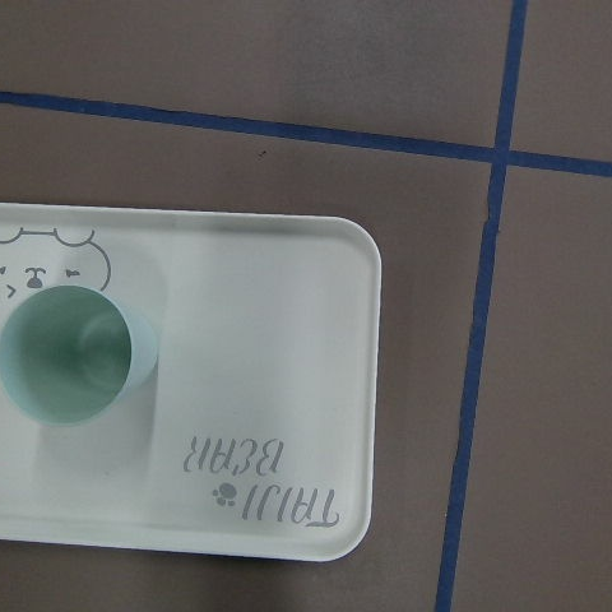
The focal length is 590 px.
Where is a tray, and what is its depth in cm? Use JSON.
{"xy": [270, 346], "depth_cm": 39.5}
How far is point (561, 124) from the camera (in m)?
0.396
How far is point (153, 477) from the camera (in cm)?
39.4
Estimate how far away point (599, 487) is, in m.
0.385
